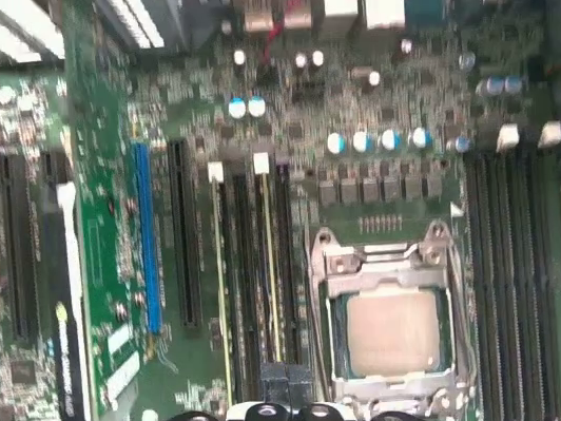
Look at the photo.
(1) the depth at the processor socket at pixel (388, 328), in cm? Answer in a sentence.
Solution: Along the camera's viewing axis, the processor socket at pixel (388, 328) is 20.1 cm out.
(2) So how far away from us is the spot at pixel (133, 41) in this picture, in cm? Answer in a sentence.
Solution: The z-distance from the camera to the spot at pixel (133, 41) is 18.5 cm.
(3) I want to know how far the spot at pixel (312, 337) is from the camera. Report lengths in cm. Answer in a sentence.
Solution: Measured from the camera, the spot at pixel (312, 337) is 20.3 cm away.
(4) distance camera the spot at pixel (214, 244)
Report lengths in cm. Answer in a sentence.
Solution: The z-distance from the camera to the spot at pixel (214, 244) is 20.1 cm.
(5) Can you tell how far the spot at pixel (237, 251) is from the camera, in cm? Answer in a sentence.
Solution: Measured from the camera, the spot at pixel (237, 251) is 20.1 cm away.
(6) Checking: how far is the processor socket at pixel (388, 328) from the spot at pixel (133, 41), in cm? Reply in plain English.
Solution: Straight-line distance, the processor socket at pixel (388, 328) to the spot at pixel (133, 41): 17.7 cm.
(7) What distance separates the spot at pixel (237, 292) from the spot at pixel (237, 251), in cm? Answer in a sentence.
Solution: The straight-line distance between the spot at pixel (237, 292) and the spot at pixel (237, 251) is 2.0 cm.
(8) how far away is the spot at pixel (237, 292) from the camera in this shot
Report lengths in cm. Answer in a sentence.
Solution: The camera is separated from the spot at pixel (237, 292) by 20.1 cm.
